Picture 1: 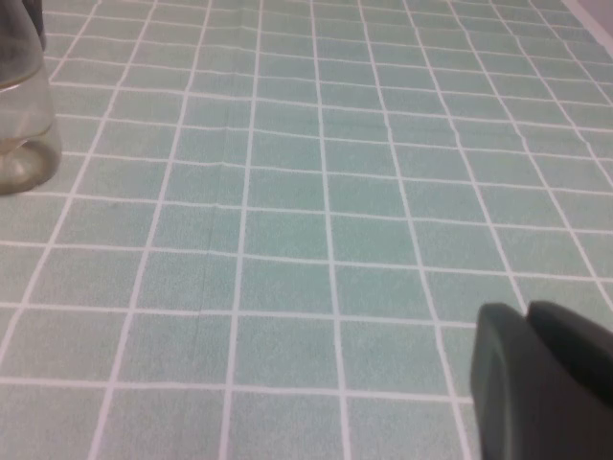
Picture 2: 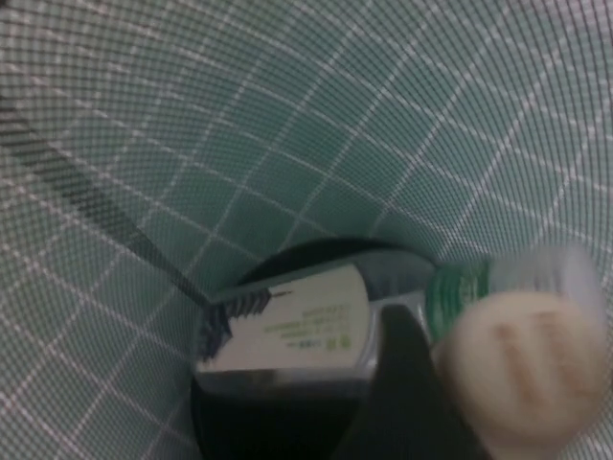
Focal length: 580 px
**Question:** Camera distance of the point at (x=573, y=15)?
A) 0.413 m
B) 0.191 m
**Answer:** A

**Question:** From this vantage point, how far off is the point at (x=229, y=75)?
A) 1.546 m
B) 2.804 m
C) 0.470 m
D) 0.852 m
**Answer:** C

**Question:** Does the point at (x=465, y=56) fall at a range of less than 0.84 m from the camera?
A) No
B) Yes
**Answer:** B

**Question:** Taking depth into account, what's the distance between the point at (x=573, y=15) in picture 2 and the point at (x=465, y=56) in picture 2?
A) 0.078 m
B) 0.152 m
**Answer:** A

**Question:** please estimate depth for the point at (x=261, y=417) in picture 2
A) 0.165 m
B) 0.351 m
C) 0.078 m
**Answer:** B

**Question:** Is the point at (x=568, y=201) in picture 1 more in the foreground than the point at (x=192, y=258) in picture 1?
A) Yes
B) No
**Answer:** B

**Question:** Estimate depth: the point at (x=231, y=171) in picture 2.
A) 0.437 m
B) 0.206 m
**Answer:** A

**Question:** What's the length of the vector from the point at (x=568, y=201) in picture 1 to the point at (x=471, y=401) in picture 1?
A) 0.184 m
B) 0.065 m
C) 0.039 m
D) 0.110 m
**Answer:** A

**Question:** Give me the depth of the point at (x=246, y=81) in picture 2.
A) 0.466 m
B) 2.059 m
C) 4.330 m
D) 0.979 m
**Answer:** A

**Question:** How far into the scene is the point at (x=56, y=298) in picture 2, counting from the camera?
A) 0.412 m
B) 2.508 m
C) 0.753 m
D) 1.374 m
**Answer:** A

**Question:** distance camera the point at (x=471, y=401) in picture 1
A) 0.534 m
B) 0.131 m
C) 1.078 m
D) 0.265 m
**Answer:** D

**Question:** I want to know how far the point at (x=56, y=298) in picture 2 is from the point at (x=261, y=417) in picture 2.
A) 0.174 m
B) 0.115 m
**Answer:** A

